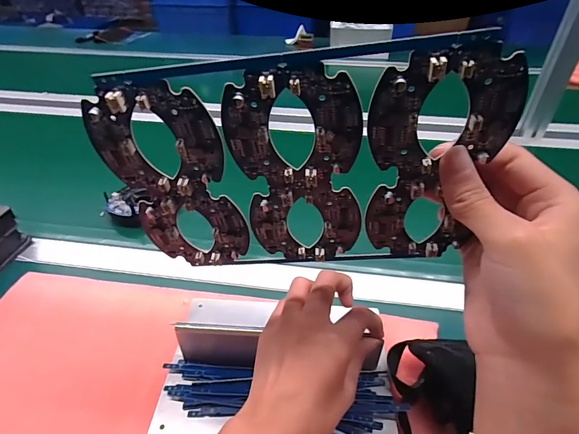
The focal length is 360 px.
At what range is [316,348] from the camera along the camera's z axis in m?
0.236

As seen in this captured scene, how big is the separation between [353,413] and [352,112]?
0.241m

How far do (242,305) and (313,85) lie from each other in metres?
0.294

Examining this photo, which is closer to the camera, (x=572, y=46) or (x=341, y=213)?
(x=341, y=213)

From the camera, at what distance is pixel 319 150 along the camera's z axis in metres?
0.182

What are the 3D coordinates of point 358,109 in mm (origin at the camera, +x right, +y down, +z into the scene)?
(32, -50, 165)

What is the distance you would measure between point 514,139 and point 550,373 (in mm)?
795

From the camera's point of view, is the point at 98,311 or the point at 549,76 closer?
the point at 98,311

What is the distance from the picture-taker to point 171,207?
0.209 meters

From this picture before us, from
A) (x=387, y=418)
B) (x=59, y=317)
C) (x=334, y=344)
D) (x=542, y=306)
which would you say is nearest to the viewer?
(x=542, y=306)

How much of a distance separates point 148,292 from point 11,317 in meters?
0.138

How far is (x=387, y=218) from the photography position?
213 millimetres

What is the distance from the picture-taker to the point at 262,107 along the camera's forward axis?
167mm

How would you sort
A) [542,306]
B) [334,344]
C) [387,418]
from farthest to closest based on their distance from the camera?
[387,418]
[334,344]
[542,306]

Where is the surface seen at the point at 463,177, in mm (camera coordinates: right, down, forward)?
(82, -19, 169)

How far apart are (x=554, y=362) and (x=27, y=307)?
46.2 centimetres

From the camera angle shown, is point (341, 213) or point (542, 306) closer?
point (542, 306)

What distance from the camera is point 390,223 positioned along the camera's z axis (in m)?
0.215

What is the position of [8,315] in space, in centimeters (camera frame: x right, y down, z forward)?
(-30.0, 10.6, 38.2)

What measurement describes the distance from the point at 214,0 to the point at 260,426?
9.040 feet

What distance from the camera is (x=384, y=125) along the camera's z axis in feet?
0.557

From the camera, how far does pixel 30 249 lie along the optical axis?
48.9cm

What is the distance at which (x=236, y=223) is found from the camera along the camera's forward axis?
0.733 ft
